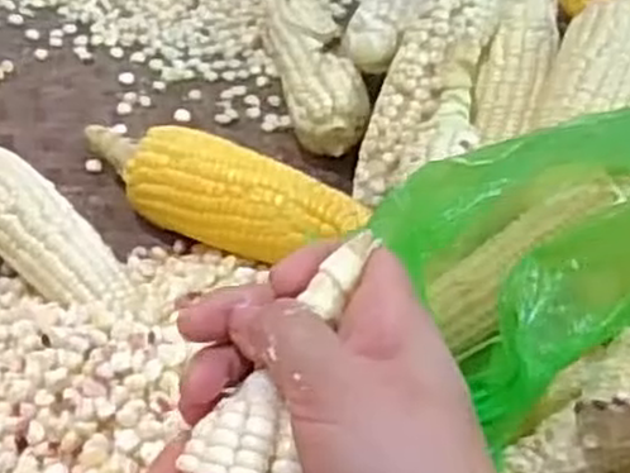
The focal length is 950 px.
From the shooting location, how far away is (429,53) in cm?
57.4

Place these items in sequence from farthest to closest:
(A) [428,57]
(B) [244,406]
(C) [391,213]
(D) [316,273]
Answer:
(A) [428,57]
(C) [391,213]
(D) [316,273]
(B) [244,406]

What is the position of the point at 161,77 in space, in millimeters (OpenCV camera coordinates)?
(-109, -113, 675)

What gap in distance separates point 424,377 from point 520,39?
369 millimetres

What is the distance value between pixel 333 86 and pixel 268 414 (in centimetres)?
34.1

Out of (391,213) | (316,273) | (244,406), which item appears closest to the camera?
(244,406)

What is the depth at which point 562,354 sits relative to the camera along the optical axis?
364mm

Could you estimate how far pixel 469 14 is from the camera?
57.6cm

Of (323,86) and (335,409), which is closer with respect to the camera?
(335,409)

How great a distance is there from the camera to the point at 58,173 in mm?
596

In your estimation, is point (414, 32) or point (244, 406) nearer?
point (244, 406)

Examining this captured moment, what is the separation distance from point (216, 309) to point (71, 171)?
0.31m

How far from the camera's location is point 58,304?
46.9 cm

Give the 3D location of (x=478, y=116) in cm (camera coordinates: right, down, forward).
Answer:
(9.6, -7.0, 56.8)

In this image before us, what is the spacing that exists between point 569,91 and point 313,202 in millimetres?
158

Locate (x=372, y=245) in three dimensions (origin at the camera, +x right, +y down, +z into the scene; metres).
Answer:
(0.020, 0.003, 0.330)

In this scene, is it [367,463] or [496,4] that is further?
[496,4]

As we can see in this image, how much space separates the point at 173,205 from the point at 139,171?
3.5 cm

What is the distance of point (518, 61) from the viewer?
591 mm

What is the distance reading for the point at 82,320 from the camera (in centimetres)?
44.2

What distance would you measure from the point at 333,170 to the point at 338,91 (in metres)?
0.05

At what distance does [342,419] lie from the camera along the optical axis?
269mm

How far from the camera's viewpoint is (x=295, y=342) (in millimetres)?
285
